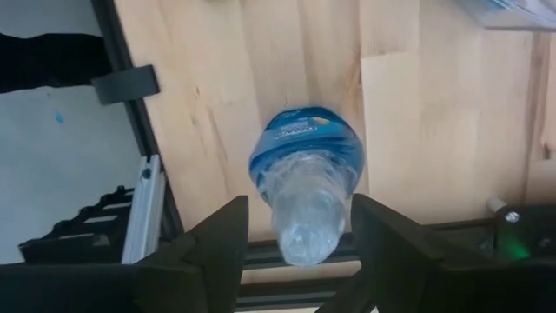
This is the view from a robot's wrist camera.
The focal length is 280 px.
[request] How far away does the spot at (521, 143) sit from the point where this was shot, in millimeters? Number only.
[reply] 242
[request] Is the spot at (466, 212) less than 110 mm from the camera? (Y/N)
[reply] N.
[request] please estimate depth for the spot at (464, 198)
(Unit: millimeters) Number only.
[reply] 263
[request] How long would a straight line from the spot at (535, 131) to the spot at (464, 198) be, in millimeters? Number only.
[reply] 79
[request] what is distance between the spot at (406, 283) and the spot at (467, 203)
(Unit: millimeters) Number only.
[reply] 244
